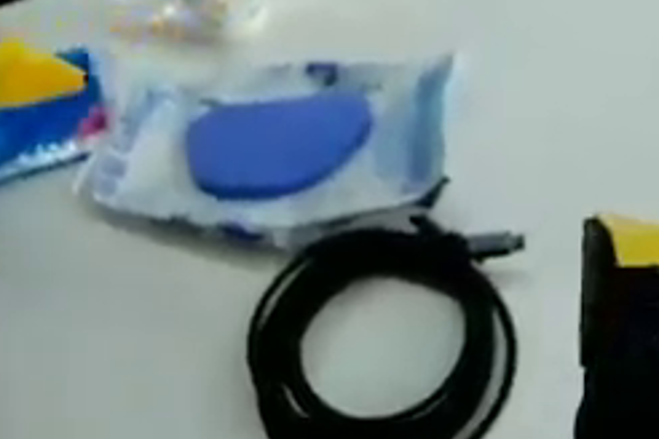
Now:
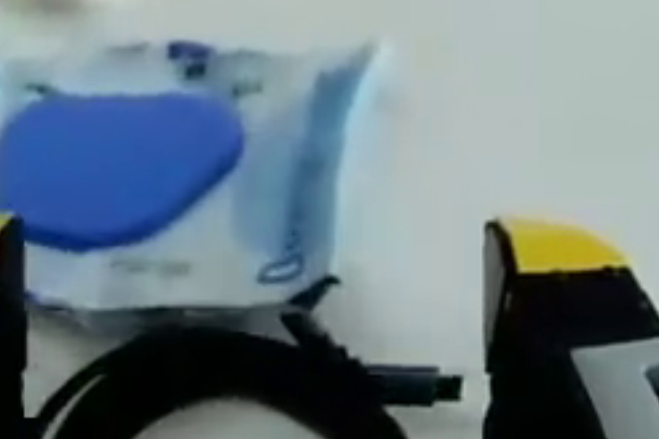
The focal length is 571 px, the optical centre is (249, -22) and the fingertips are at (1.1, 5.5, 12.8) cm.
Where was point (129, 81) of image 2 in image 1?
[280, 91]
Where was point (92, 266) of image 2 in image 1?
[283, 204]
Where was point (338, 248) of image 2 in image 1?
[446, 167]
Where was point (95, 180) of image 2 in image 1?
[272, 153]
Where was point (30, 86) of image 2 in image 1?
[202, 101]
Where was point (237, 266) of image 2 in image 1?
[382, 189]
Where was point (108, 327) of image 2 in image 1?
[298, 240]
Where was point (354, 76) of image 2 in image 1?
[444, 74]
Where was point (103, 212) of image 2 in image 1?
[281, 173]
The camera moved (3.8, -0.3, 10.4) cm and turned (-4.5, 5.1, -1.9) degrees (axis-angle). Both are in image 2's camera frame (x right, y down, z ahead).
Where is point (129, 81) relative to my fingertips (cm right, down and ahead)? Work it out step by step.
In image 1: (280, 91)
Lens distortion: small
With the camera's turn undone = (280, 91) rotated by (4.5, -5.1, 1.9) degrees = (226, 45)
Parallax in x = 226 − 129 = 97 px
Pixels from centre = 226 − 249 = -23 px
Depth = (focal length × move right − pixels from centre × move ahead) / parallax = (571 × 3.8 − (-23) × 10.4) / 97 = (2169.8 − (-239.2)) / 97 = 2409 / 97 = 24.8 cm
Right of the camera ≈ -5.4 cm
Down from the camera ≈ 4.6 cm
From the fingertips = (right, down, depth) − fingertips = (-5.4, 4.6, 24.8) − (1.1, 5.5, 12.8) = (-6.5, -0.9, 12.0) cm
Between the fingers? no
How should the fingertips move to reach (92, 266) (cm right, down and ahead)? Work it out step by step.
In image 1: (283, 204)
Lens distortion: too large to triangulate
Depth ≈ 15.9 cm
Right of the camera ≈ -5.0 cm
Down from the camera ≈ 9.1 cm
From the fingertips = (right, down, depth) − fingertips = (-5.0, 9.1, 15.9) − (1.1, 5.5, 12.8) = (-6.1, 3.6, 3.1) cm
Between the fingers? no
